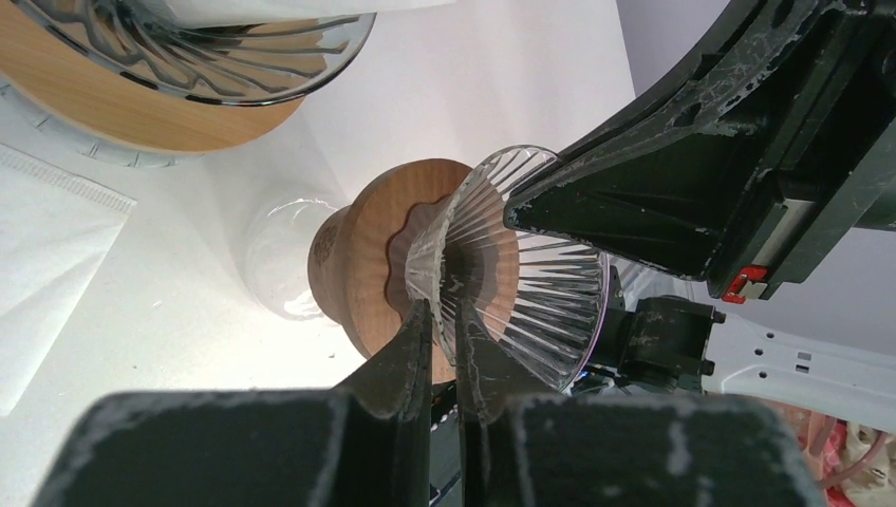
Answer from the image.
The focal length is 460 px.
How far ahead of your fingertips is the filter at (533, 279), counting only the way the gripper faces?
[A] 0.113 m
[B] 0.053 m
B
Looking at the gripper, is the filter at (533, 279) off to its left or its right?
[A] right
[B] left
A
